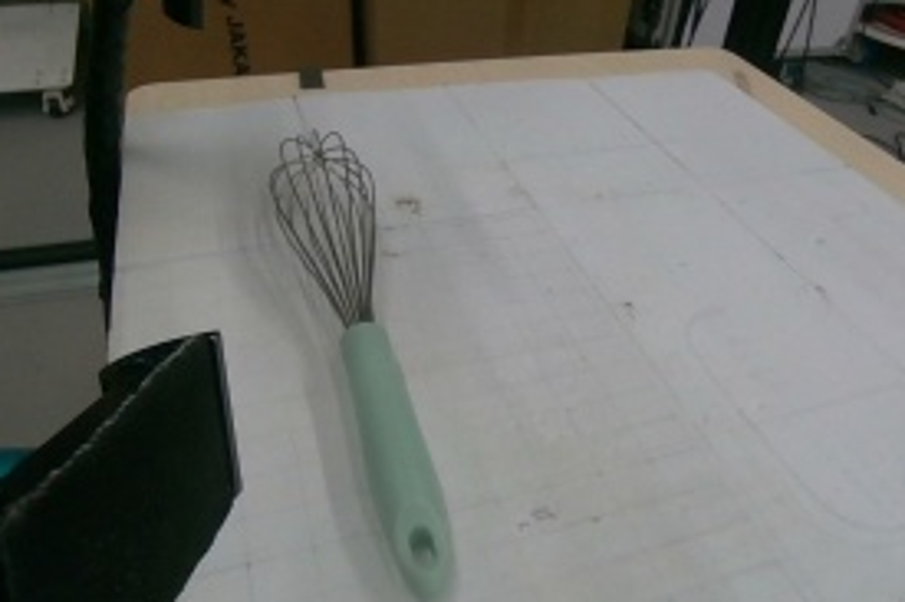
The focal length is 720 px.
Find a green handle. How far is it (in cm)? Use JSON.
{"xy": [406, 495], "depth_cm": 26.3}
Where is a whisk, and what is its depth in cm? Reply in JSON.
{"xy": [320, 182], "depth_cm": 46.7}
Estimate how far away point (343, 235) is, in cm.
42.1
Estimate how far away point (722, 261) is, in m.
0.43
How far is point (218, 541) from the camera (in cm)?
26.4
